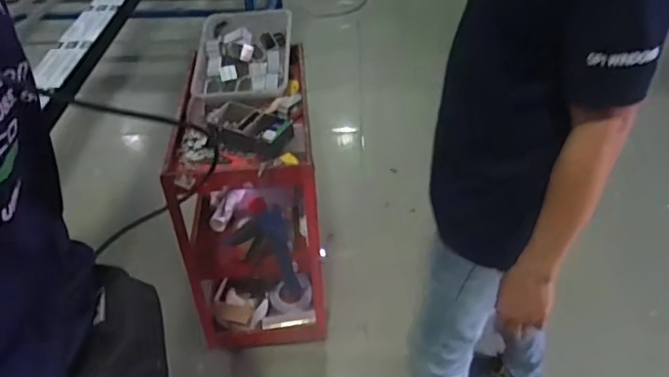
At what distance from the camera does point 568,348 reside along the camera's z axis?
6.772 feet

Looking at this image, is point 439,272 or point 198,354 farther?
point 198,354

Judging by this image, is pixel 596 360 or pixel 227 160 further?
pixel 596 360

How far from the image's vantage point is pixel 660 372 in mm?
1861

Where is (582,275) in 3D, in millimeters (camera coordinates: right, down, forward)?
(864, 304, 1979)

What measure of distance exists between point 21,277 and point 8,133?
0.594 feet

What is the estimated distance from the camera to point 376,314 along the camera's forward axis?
1781mm

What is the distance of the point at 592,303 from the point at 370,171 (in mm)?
1041

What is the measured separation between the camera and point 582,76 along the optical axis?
28.76 inches

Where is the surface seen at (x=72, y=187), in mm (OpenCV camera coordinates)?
(-1143, -6, 2481)

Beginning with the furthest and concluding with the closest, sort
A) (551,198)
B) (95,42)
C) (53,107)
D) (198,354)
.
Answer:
(198,354), (95,42), (53,107), (551,198)

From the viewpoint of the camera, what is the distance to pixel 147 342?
70.6 cm

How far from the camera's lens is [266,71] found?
1.666 m

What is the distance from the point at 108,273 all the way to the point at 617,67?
26.66 inches

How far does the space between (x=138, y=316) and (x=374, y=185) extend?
183.7 centimetres

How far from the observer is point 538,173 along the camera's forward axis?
0.832 metres

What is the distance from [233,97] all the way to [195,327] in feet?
2.321

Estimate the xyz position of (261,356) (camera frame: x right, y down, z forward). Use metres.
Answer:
(-0.228, 0.524, 1.780)

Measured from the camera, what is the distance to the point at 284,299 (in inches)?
70.02

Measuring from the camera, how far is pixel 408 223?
2359 mm

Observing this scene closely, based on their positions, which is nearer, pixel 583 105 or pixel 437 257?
pixel 583 105

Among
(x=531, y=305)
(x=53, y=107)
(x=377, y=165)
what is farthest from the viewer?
(x=377, y=165)

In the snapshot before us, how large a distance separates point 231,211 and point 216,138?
306mm
